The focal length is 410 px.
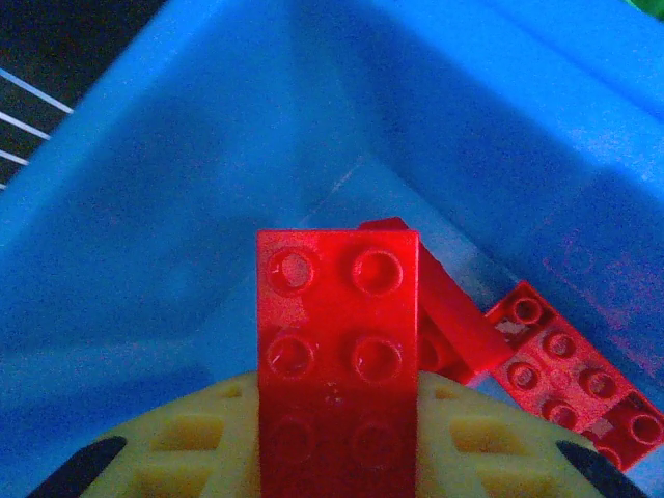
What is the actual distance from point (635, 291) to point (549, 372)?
6.1cm

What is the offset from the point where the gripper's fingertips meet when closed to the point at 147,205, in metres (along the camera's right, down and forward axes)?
(-0.051, -0.046, 0.016)

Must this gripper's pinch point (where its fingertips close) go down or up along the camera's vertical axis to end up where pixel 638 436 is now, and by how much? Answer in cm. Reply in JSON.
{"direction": "down", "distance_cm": 2.6}

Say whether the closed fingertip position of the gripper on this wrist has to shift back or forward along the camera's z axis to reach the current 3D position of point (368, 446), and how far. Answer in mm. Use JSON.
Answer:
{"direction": "back", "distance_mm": 19}

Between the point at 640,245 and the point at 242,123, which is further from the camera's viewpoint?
the point at 242,123

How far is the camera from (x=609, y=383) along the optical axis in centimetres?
13.0

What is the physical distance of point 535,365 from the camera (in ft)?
0.448

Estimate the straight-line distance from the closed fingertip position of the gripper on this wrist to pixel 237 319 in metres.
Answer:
0.105

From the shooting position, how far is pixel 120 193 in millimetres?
100

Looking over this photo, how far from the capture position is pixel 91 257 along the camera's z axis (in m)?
0.109

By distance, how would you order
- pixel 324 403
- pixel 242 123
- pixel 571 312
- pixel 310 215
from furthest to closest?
pixel 310 215, pixel 571 312, pixel 242 123, pixel 324 403

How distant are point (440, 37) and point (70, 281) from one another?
0.110 metres

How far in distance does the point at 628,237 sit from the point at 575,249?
0.068ft

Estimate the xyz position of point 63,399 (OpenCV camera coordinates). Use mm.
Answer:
(-83, 47, 124)

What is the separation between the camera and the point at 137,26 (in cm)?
19.0

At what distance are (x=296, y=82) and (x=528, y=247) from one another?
0.263ft

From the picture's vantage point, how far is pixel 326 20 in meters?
0.095

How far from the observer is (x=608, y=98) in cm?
6.1

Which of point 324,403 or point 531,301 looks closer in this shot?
point 324,403

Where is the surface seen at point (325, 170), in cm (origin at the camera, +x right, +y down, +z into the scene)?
(-0.3, -3.1, 16.1)

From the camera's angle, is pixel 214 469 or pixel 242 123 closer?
pixel 214 469

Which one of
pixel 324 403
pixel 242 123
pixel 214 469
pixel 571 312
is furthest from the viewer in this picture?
pixel 571 312

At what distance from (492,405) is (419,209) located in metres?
0.110

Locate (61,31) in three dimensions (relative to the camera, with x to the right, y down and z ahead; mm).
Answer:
(-117, -93, 172)

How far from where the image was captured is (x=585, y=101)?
62 mm

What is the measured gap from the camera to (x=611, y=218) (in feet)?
0.230

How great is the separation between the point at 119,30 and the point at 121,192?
0.431 feet
